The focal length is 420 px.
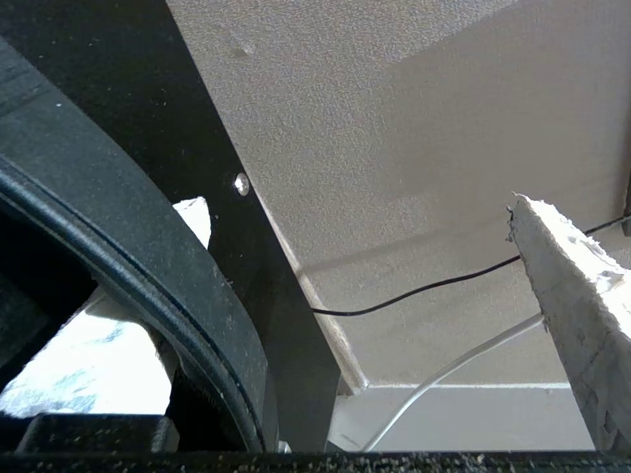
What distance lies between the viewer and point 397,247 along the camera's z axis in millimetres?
374

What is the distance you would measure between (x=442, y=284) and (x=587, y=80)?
208mm

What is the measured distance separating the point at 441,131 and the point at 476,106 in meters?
0.027

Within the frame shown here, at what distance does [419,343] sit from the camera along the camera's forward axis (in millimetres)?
463

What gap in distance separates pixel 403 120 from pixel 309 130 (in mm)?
67

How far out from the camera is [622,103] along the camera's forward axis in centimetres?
23.8

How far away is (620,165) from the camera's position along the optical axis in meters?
0.266

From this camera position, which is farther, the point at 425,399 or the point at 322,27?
the point at 425,399

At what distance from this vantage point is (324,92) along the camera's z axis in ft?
0.931

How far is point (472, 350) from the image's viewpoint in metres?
0.444

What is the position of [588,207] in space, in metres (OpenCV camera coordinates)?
(0.195, -0.021, 0.295)

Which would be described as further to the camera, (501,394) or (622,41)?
(501,394)

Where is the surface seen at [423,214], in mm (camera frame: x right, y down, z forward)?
(87, -18, 340)

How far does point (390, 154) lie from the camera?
1.007ft

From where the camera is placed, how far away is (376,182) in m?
0.328

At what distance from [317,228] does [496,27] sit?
21.1 centimetres

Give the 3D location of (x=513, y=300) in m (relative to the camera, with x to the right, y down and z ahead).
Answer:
(0.181, 0.059, 0.381)

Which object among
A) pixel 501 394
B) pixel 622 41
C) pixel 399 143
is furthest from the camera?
pixel 501 394

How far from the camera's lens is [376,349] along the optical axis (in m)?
0.494

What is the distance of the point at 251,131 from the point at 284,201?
0.233 feet

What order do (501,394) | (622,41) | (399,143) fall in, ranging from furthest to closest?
(501,394)
(399,143)
(622,41)

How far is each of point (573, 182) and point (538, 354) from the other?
8.05 inches
